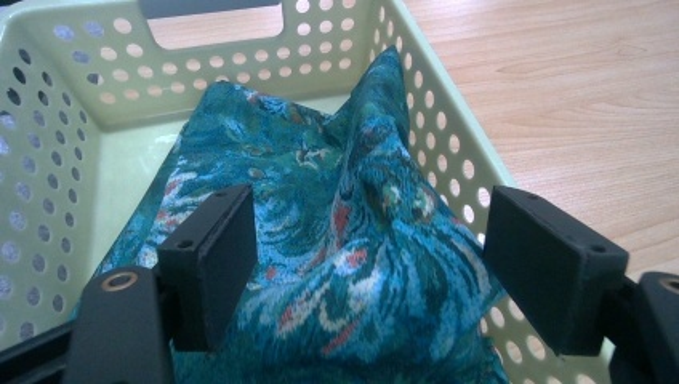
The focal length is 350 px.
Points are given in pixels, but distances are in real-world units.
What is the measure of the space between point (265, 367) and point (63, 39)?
21.4 cm

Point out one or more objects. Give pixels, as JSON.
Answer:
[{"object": "cloth", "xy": [353, 240]}]

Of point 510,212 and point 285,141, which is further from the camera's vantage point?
point 285,141

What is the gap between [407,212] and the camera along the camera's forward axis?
0.330 feet

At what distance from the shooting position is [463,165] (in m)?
0.161

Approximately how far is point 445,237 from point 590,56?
0.326m

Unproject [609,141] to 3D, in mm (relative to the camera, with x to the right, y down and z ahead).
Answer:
(207, -39, 264)

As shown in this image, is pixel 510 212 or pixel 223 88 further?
pixel 223 88

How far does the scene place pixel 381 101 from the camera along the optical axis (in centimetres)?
14.9

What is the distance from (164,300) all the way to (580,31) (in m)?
0.422

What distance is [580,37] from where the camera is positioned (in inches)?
13.05

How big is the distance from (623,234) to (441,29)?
22.6cm

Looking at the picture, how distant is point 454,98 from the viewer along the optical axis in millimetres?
161

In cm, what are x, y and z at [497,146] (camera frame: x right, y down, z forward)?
(11.7, -3.4, 25.6)

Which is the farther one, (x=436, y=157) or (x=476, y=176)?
(x=436, y=157)

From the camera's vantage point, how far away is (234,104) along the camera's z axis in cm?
23.3

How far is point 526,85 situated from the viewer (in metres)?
0.292

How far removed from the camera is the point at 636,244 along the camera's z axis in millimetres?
220
